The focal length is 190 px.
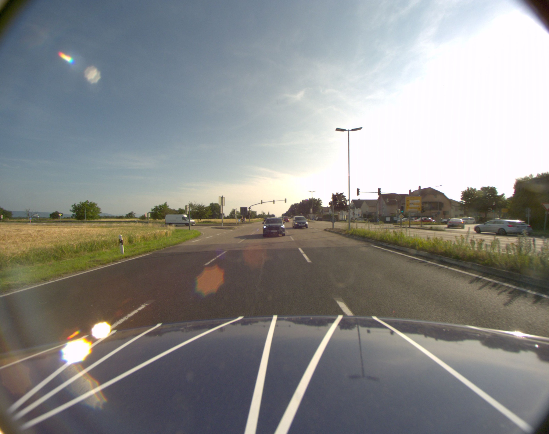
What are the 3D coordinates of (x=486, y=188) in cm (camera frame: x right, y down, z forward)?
(6614, -951, 6038)

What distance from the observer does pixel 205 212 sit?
7556 cm

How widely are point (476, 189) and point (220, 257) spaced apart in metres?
80.6

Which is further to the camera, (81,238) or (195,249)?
(81,238)

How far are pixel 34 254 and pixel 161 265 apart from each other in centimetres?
599

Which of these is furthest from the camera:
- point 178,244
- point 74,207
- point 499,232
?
point 74,207

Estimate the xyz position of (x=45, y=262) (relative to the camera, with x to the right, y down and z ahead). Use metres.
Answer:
(-9.68, 1.83, 8.09)

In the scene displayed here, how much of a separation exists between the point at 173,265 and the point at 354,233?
37.9 feet

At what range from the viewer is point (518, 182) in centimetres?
2598

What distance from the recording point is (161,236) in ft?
57.0

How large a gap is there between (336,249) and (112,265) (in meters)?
9.55

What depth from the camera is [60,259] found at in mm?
8796

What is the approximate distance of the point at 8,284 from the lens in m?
5.26

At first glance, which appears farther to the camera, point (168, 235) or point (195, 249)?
point (168, 235)

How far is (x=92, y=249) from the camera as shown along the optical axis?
1096cm

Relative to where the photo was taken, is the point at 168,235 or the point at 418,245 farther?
the point at 168,235

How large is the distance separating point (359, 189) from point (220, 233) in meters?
21.7

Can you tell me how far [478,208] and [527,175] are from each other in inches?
1959

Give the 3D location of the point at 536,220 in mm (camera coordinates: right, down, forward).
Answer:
(30831, 211, 22762)

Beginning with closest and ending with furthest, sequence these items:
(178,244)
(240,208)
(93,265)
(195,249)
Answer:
(93,265)
(195,249)
(178,244)
(240,208)

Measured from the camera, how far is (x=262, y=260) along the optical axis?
766 centimetres

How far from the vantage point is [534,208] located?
2324cm

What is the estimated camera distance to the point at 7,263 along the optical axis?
7.29 metres
